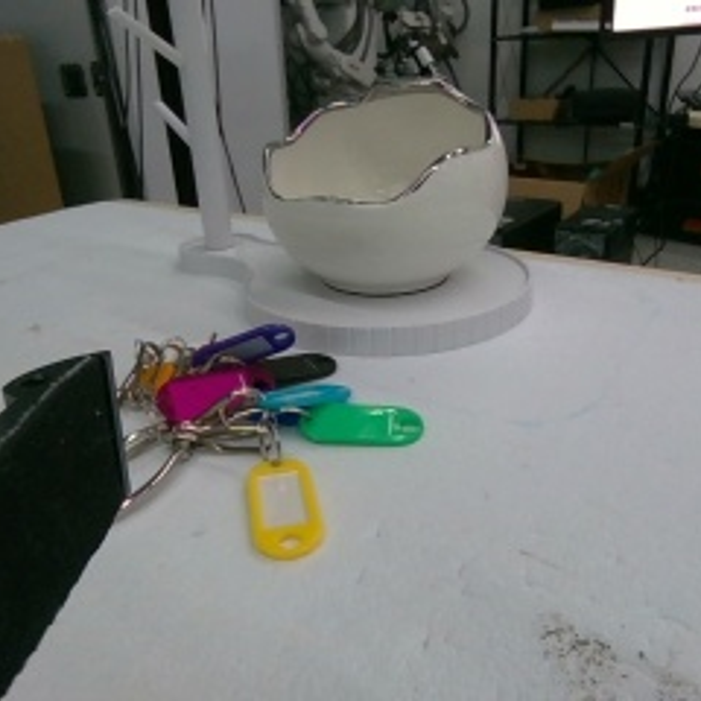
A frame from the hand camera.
Operator: distance camera the egg-shaped white bowl at pixel (384,202)
[A] 29.4 centimeters
[B] 52.3 centimeters
[C] 92.8 centimeters
[D] 164.8 centimeters
Robot: [A]
Operator: Is the egg-shaped white bowl at pixel (384,202) small enough across to fit a 20 centimeters opening?
[A] Yes
[B] No
Robot: [A]
